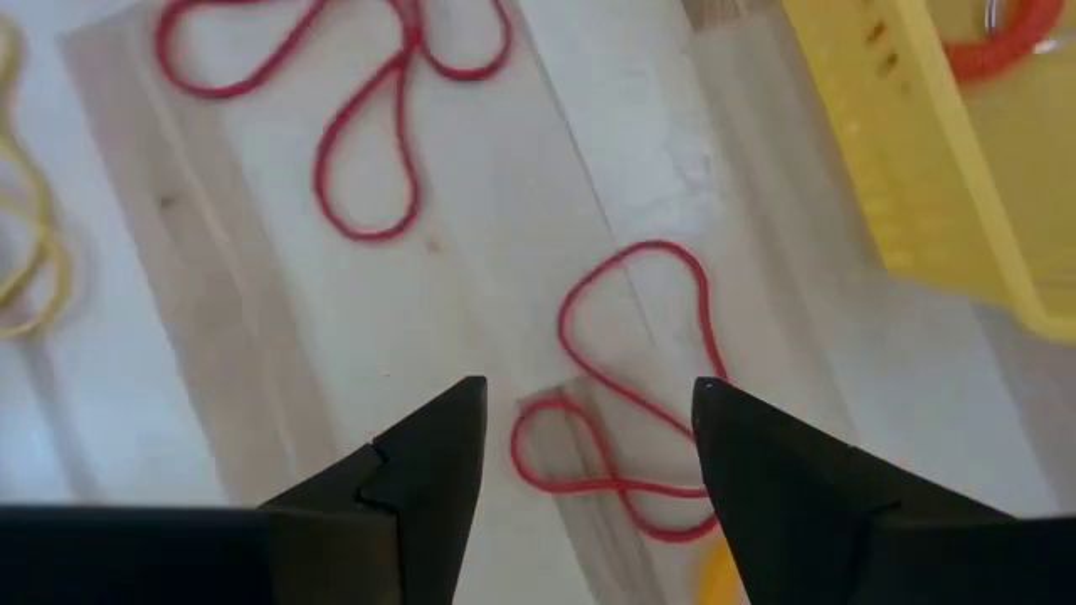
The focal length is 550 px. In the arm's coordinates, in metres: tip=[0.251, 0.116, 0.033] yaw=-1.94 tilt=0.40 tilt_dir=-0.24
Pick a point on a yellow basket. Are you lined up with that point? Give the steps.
Yellow basket: at (962, 167)
Spot straight below the gripper: (583, 374)
Error right in the image ≈ 0.068 m
Error up in the image ≈ 0.043 m
Image right, in the arm's axes = (cos(yaw), sin(yaw)) = (cos(-1.94), sin(-1.94)) = (-0.361, -0.933)
Image up, in the arm's axes = (-sin(yaw), cos(yaw)) = (0.933, -0.361)
Move = error right · image right + error up · image up = 0.068 · (-0.361, -0.933) + 0.043 · (0.933, -0.361) = (0.016, -0.079) m
New position = tip + move = (0.251, 0.116) + (0.016, -0.079) = (0.267, 0.037) m
Distance to move = √(0.016² + (-0.079)²) = 0.081 m
Lined up (within 0.02 m)? 0.081 ≥ 0.02, so no
